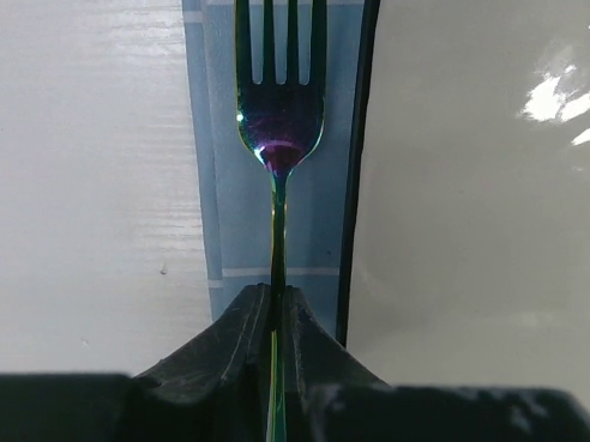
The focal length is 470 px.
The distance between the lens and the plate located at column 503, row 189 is 138 millimetres.
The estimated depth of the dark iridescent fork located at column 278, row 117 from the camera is 124 millimetres.
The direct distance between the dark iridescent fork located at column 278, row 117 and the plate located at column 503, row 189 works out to 69 millimetres.
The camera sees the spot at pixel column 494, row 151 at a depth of 135 millimetres.
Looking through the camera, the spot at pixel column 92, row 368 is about 179 millimetres away.
